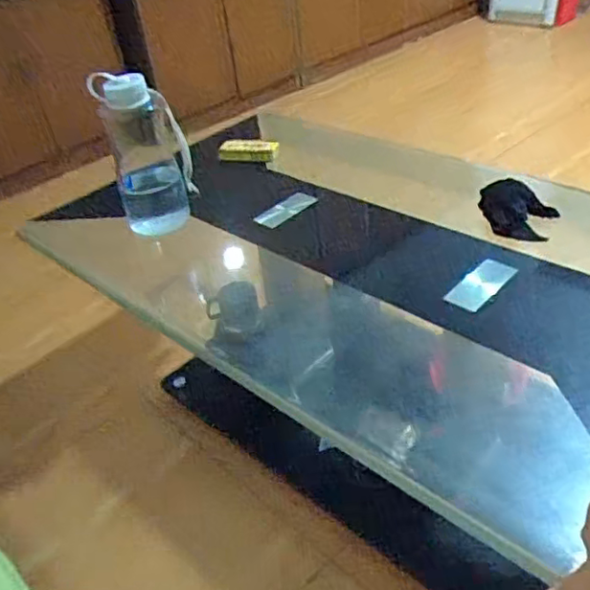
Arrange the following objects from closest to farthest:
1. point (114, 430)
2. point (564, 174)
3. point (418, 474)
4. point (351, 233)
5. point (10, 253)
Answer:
point (418, 474)
point (351, 233)
point (114, 430)
point (10, 253)
point (564, 174)

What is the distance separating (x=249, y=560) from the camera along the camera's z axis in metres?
1.09

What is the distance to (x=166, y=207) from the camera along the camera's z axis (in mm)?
1150

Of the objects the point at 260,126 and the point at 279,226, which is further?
the point at 260,126

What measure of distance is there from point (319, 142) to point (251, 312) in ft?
1.67

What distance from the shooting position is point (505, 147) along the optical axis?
231.3 cm

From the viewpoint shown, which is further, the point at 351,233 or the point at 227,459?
the point at 227,459

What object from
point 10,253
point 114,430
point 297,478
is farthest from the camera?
point 10,253

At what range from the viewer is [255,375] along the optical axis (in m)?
0.83

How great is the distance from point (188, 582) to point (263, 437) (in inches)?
12.16

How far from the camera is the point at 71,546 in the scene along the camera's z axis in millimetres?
1156

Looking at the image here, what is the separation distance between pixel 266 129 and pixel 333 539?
0.92 m

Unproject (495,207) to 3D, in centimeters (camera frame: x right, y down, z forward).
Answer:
(33.7, -14.7, 104.6)

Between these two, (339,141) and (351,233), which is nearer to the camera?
(351,233)

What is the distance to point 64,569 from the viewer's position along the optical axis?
3.680 ft

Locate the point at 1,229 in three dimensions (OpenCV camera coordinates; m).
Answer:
(-0.731, -0.163, 1.553)

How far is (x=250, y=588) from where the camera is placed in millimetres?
1047

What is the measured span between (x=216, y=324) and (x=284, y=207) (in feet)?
0.83

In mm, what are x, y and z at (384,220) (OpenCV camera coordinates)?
(154, -128, 1074)

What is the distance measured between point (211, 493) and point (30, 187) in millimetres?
846

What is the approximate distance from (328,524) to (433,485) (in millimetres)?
508

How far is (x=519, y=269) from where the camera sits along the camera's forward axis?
0.93 meters

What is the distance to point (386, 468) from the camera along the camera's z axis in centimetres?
67.9
